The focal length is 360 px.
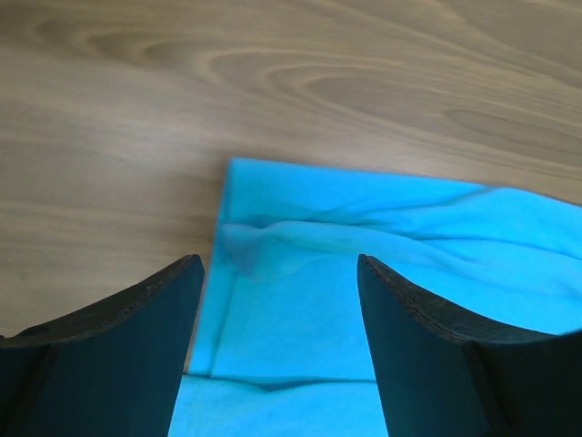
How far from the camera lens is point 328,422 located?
24.3cm

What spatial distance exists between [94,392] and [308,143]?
0.579ft

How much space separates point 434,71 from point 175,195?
18.1cm

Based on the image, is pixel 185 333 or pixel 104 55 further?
pixel 104 55

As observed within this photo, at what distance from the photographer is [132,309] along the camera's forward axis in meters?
0.09

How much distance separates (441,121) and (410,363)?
0.637 feet

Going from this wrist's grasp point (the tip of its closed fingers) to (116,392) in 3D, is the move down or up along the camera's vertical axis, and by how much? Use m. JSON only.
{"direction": "down", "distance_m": 0.022}

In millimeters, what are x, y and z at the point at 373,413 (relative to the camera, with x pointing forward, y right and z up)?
(250, 57, -135)

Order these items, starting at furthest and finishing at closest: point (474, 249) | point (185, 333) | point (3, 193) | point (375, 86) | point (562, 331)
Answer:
point (562, 331) → point (474, 249) → point (375, 86) → point (3, 193) → point (185, 333)

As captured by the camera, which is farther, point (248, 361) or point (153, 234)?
point (248, 361)

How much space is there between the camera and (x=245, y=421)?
23.0 cm

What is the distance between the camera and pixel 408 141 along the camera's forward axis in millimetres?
232

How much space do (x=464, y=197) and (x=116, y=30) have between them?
23.4 cm

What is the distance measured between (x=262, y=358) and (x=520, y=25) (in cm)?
28.1

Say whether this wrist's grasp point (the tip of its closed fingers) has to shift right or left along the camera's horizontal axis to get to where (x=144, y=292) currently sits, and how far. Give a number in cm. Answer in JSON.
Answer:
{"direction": "left", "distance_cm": 3.6}

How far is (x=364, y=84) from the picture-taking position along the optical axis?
220 mm

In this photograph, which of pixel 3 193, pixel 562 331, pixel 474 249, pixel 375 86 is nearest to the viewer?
pixel 3 193

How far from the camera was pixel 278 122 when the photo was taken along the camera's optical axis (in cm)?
21.2

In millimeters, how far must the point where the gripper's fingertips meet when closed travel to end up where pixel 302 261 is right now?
79

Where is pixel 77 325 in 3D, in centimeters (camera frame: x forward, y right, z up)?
(7.6, -4.7, -2.2)

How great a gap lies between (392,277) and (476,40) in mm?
204

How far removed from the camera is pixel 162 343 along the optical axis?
106 mm

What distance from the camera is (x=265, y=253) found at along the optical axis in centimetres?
22.0

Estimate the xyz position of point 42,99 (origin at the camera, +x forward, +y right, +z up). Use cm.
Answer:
(18.4, -13.1, 6.5)

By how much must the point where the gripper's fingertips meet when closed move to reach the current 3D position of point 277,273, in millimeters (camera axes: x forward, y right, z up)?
(75, -4, -15)

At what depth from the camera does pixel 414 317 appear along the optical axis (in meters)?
0.08

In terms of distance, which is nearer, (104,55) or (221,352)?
(104,55)
